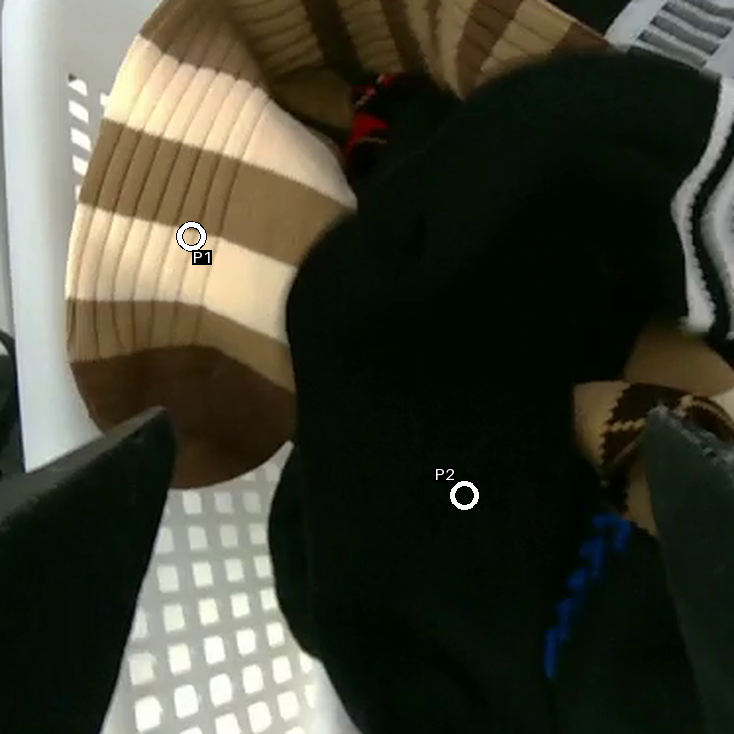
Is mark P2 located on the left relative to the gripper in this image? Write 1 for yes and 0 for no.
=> 0
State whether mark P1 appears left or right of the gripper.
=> Left
